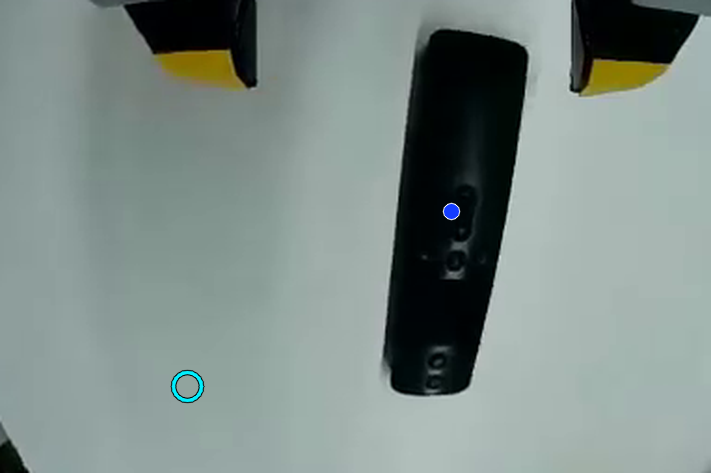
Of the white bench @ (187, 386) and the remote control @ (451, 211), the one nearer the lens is the remote control.
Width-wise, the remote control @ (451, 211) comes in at 4.4 centimetres.
